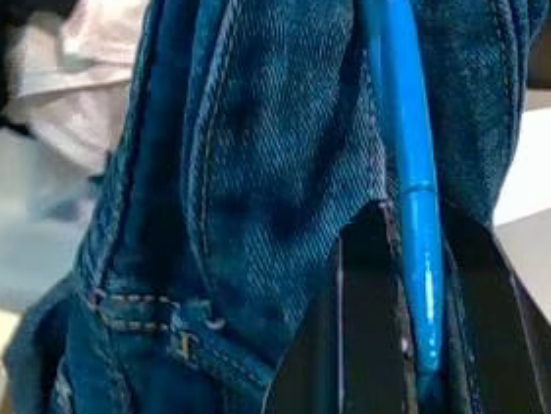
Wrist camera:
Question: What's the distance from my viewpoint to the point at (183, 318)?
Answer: 16.0 centimeters

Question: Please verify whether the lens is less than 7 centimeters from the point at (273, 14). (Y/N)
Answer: N

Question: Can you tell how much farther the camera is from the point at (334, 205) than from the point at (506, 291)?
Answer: 5.2 centimeters

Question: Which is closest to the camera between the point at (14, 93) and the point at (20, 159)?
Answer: the point at (14, 93)

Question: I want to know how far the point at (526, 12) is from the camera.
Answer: 14.5 centimeters

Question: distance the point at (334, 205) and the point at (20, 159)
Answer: 75.3 centimeters

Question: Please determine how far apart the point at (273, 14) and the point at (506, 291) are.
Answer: 6.8 centimeters

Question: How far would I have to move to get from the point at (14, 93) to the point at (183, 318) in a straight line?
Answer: 60.5 centimeters

